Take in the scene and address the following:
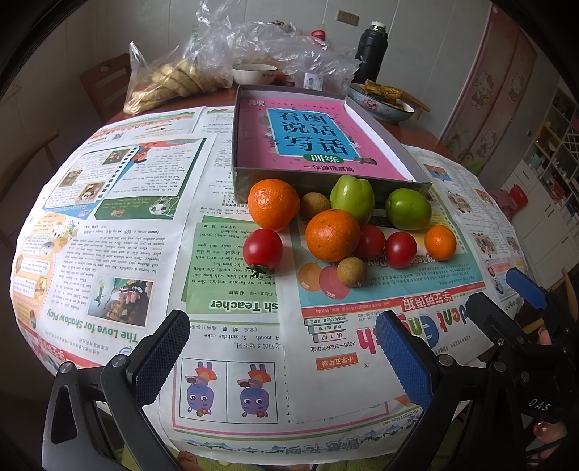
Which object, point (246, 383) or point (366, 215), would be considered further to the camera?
point (366, 215)

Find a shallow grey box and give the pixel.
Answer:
(239, 145)

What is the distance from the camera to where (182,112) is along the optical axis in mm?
330

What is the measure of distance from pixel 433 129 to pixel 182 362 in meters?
1.92

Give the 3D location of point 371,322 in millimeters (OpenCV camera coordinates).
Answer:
(65, 56, 153)

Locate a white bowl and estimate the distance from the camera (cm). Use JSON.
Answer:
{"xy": [255, 73], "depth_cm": 37.9}

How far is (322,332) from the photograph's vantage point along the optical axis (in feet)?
0.48

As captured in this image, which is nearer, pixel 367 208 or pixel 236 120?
pixel 367 208

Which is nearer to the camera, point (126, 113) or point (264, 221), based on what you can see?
point (264, 221)

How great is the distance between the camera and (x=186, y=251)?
16.9cm

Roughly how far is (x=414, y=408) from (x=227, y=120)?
429 millimetres

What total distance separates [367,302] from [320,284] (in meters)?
0.04

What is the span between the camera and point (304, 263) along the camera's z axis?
0.18m

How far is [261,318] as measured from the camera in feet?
0.48

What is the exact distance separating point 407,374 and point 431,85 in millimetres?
1731

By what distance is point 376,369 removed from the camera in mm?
131

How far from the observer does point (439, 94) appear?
1.00 meters

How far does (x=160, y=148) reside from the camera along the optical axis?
253mm

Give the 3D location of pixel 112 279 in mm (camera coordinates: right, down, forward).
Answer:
(-141, 26, 142)
